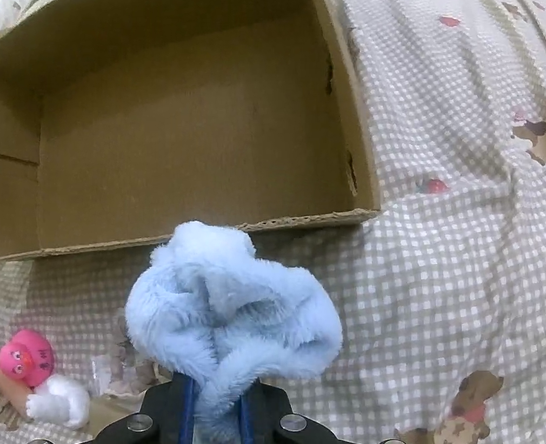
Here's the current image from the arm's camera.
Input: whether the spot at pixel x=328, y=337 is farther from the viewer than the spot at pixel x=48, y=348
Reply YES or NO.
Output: NO
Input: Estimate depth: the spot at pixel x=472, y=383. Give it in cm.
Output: Approx. 13.7 centimetres
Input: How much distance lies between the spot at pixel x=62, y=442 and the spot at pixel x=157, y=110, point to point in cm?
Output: Approx. 26.2 centimetres
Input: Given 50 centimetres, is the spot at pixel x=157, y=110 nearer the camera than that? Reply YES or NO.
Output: YES
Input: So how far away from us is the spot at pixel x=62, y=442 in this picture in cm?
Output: Approx. 15.3 centimetres
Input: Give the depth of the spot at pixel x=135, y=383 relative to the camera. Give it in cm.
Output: Approx. 16.5 centimetres
